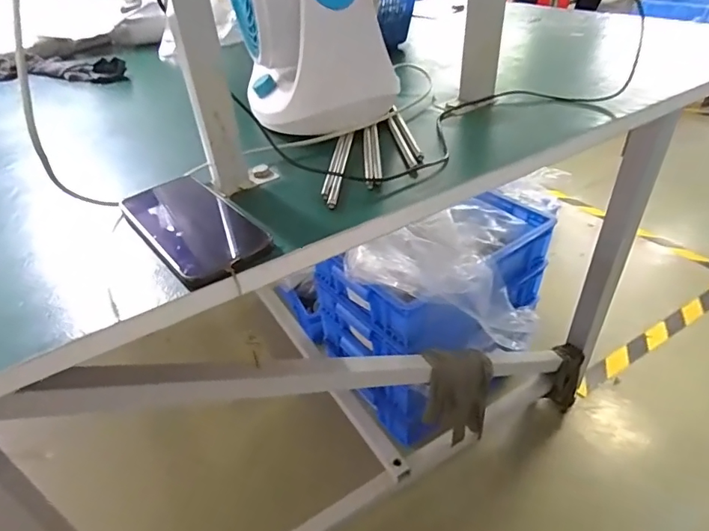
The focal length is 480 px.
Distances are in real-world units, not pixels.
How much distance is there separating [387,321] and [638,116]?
1.632 feet

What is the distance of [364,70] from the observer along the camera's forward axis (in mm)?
507

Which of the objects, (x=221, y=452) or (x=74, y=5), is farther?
(x=74, y=5)

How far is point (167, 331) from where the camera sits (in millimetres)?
1150

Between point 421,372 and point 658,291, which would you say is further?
point 658,291

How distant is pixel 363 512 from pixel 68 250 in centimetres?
78.1

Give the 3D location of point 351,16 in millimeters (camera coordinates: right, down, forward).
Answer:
(-4, -246, 471)

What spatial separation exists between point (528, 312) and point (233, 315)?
712 millimetres

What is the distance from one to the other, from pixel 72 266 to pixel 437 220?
74.8 centimetres

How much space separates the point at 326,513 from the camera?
2.715ft

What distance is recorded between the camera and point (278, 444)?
1.173 m

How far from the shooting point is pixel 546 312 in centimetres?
173.7

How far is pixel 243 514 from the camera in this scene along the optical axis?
1.124m

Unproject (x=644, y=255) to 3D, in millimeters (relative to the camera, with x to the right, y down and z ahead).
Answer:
(1010, -35, 1760)

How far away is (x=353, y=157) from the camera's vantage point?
1.621 ft

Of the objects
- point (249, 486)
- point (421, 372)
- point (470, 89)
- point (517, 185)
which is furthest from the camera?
point (517, 185)

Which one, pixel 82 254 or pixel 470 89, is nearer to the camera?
pixel 470 89

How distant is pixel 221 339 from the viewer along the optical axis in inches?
48.61

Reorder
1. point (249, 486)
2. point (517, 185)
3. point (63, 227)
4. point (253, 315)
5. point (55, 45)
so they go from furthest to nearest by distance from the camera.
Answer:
point (517, 185)
point (253, 315)
point (249, 486)
point (55, 45)
point (63, 227)

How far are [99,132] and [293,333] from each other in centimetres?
57.6

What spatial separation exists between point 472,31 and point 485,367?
0.492 meters

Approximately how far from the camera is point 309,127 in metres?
0.524

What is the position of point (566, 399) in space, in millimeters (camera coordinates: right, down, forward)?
(460, 294, 1085)
